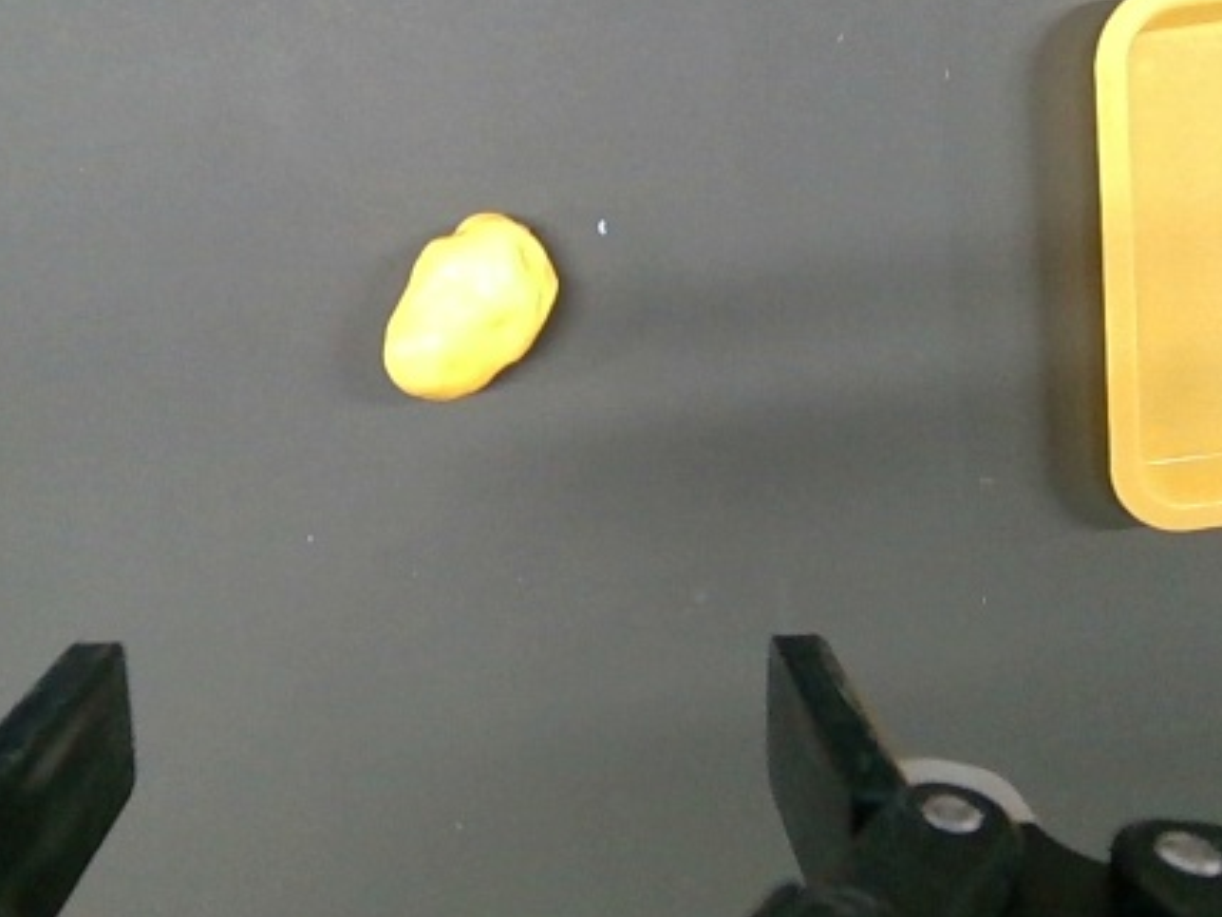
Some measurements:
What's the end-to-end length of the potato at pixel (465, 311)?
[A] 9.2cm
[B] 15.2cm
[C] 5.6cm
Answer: A
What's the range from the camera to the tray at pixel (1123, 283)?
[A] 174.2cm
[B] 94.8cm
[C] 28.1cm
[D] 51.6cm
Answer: D
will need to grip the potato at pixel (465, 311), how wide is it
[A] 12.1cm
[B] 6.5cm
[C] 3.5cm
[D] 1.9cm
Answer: B
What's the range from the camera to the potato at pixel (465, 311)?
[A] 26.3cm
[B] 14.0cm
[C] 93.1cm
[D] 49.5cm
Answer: D
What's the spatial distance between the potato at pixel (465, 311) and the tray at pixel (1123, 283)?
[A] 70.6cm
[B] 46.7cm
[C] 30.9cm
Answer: C
